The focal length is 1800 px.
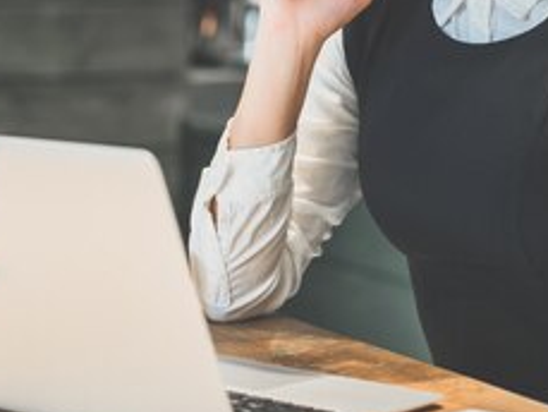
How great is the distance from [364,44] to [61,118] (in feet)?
9.80

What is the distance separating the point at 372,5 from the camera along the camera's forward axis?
216 cm

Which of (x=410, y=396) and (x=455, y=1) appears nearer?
(x=410, y=396)

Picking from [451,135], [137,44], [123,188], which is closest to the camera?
[123,188]

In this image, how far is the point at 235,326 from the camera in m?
2.02

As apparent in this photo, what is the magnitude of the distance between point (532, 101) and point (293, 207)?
0.37 m

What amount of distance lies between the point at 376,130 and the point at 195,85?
3.22 metres

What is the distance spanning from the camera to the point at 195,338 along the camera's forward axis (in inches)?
54.1

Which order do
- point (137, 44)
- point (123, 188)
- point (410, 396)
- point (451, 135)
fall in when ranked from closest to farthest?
point (123, 188) → point (410, 396) → point (451, 135) → point (137, 44)

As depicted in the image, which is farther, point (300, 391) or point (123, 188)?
point (300, 391)

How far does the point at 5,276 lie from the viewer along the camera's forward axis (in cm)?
146

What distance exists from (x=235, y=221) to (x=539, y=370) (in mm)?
383

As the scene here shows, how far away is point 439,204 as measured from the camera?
2025mm

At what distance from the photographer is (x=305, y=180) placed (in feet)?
7.28

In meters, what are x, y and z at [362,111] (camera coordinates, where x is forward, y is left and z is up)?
(2.18, -0.11, 0.11)

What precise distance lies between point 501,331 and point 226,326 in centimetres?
32

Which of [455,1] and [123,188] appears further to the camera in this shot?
[455,1]

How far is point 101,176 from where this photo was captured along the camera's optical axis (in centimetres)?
137

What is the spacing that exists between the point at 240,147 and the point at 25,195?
27.3 inches

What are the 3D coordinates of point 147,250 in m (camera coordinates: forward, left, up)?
(1.37, 0.10, -0.03)

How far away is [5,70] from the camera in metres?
4.96

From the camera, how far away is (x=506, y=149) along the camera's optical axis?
1953 millimetres

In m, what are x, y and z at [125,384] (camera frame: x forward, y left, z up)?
(1.45, 0.12, -0.14)
